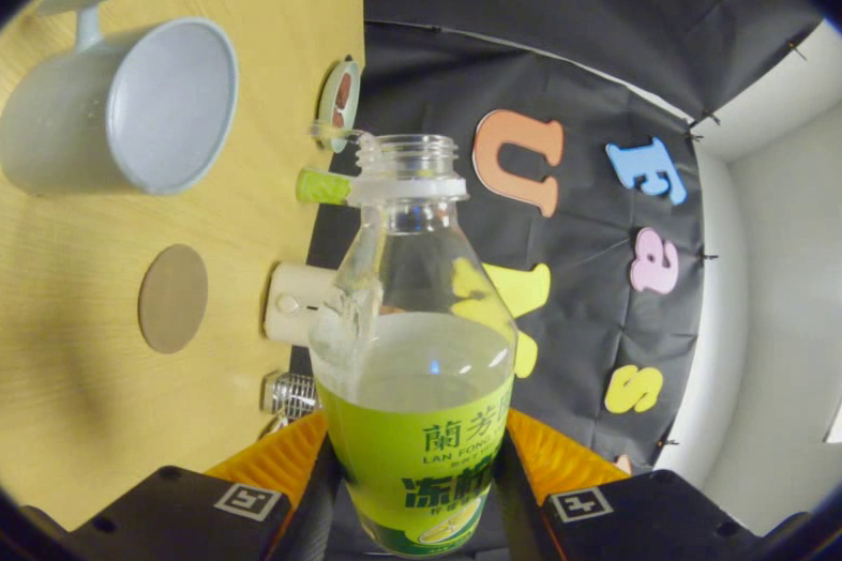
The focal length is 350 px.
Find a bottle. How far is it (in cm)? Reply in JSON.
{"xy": [416, 334], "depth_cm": 8.5}
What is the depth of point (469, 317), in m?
0.088
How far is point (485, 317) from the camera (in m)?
0.091
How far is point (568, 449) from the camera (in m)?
0.094
